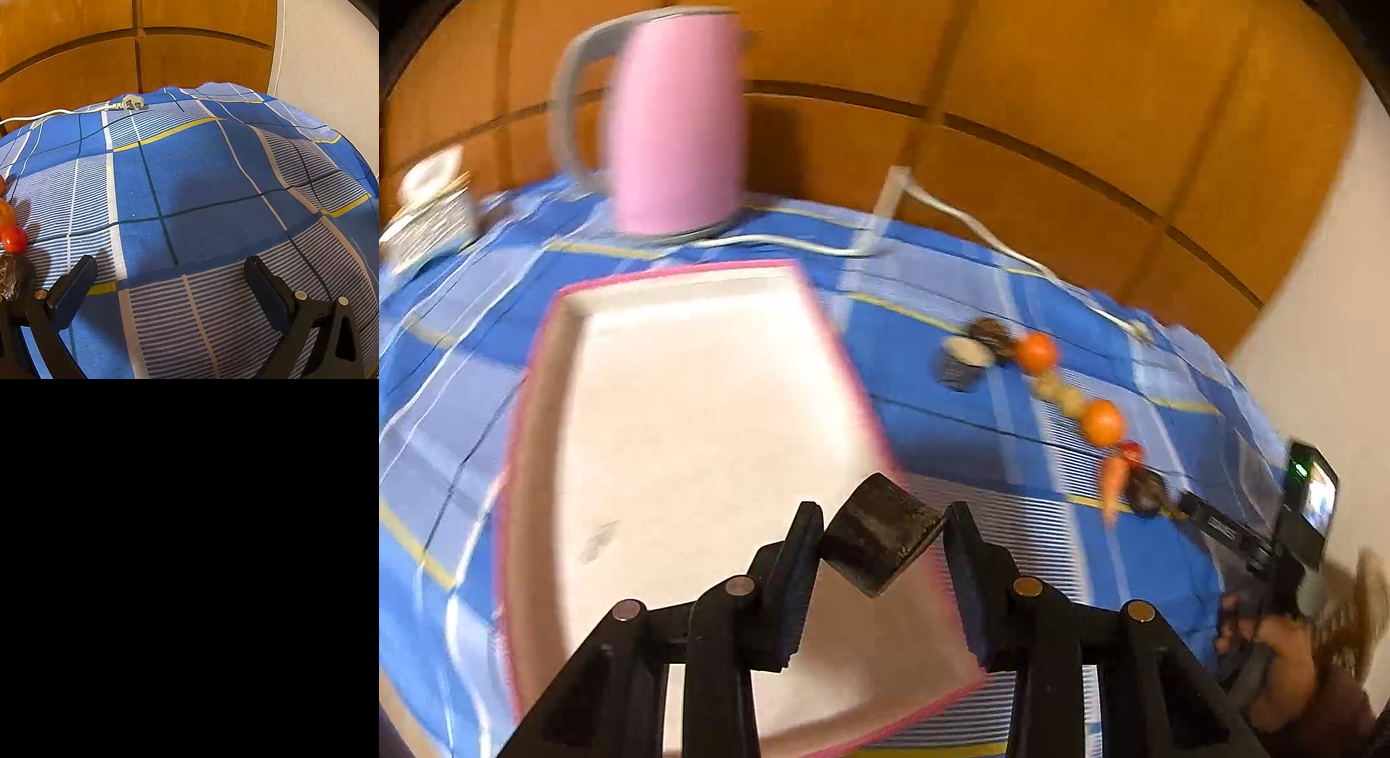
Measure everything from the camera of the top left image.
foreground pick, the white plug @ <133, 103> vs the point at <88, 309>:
The point at <88, 309>
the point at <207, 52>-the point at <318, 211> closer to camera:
The point at <318, 211>
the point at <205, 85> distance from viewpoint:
40 cm
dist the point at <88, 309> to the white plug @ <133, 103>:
29 cm
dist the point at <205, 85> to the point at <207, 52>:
9 cm
